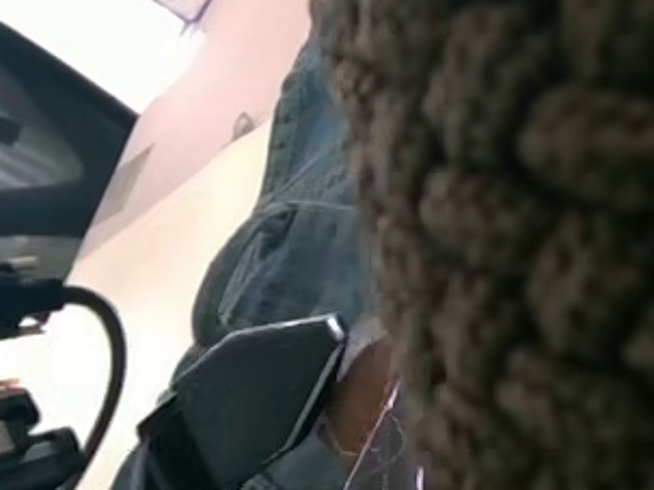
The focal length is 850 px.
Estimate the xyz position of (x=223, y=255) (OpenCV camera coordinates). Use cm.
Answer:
(-3.8, 0.5, 32.7)

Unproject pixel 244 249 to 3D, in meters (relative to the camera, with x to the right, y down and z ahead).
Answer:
(-0.028, 0.002, 0.309)

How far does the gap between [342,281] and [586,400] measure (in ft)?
0.637

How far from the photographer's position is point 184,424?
0.702ft

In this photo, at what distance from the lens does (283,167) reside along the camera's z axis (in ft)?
1.213

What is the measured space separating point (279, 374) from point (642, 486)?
0.498 feet

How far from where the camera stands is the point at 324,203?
0.280 metres

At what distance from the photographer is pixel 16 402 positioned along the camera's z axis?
20.9 cm

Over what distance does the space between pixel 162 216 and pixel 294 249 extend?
0.287 metres

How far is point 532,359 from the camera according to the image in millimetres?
49

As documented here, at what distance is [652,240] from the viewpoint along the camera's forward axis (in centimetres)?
4.5

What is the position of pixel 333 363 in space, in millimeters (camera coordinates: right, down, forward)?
(2, 26, 184)

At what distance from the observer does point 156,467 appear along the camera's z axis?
0.215m

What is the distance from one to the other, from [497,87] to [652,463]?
0.023 metres

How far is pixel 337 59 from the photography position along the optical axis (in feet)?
0.197

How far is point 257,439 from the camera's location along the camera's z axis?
0.657 feet

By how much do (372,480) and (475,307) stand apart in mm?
27
